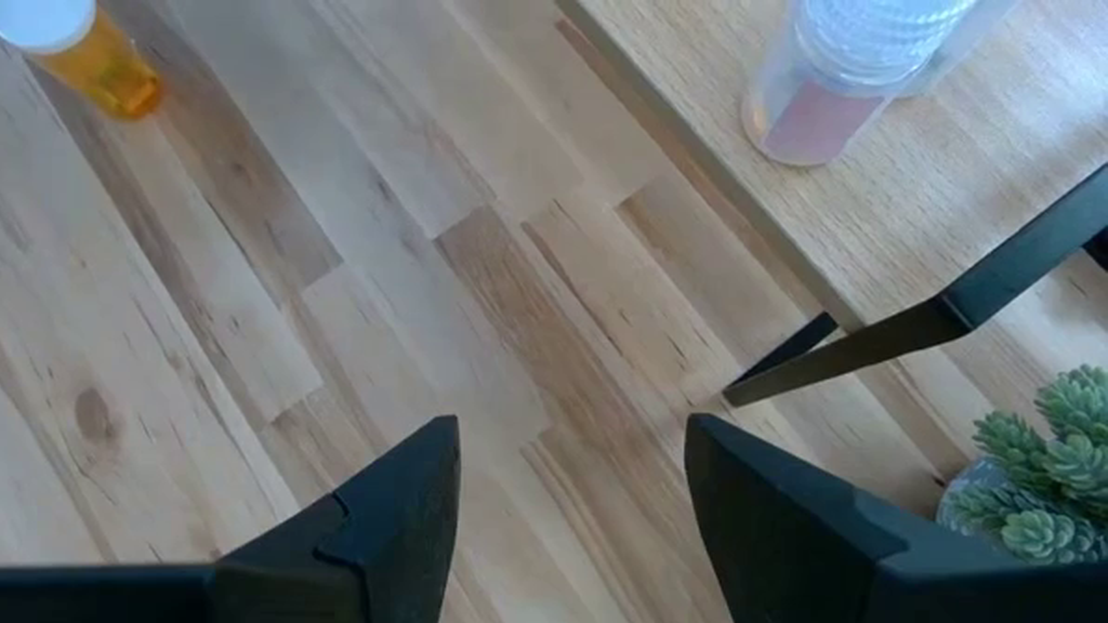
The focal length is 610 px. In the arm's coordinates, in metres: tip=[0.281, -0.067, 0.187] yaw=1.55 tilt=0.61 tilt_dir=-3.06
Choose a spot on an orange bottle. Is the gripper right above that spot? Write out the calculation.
Orange bottle: pixel (64, 34)
Where the gripper would land: (572, 469)
Offset right in the picture ≈ -0.238 m
Offset up in the picture ≈ 0.197 m
Picture right, in the arm's axes = (cos(yaw), sin(yaw)) = (cos(1.55), sin(1.55)) = (0.021, 1.000)
Picture up, in the arm's axes = (-sin(yaw), cos(yaw)) = (-1.000, 0.021)
Move = offset right * picture right + offset up * picture up = -0.238 * (0.021, 1.000) + 0.197 * (-1.000, 0.021) = (-0.202, -0.234) m
Goal = tip + move = (0.281, -0.067) + (-0.202, -0.234) = (0.079, -0.301) m
Distance to move = sqrt((-0.202)^2 + (-0.234)^2) = 0.309 m
Lined up (within 0.02 m)? 0.309 >= 0.02, so no
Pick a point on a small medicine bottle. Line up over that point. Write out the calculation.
Small medicine bottle: pixel (850, 54)
Where the gripper would land: (572, 469)
Offset right in the picture ≈ 0.059 m
Offset up in the picture ≈ 0.082 m
Picture right, in the arm's axes = (cos(yaw), sin(yaw)) = (cos(1.55), sin(1.55)) = (0.021, 1.000)
Picture up, in the arm's axes = (-sin(yaw), cos(yaw)) = (-1.000, 0.021)
Move = offset right * picture right + offset up * picture up = 0.059 * (0.021, 1.000) + 0.082 * (-1.000, 0.021) = (-0.081, 0.061) m
Goal = tip + move = (0.281, -0.067) + (-0.081, 0.061) = (0.200, -0.006) m
Distance to move = sqrt((-0.081)^2 + 0.061^2) = 0.101 m
Lined up before the move (within 0.02 m)? 0.101 >= 0.02, so no
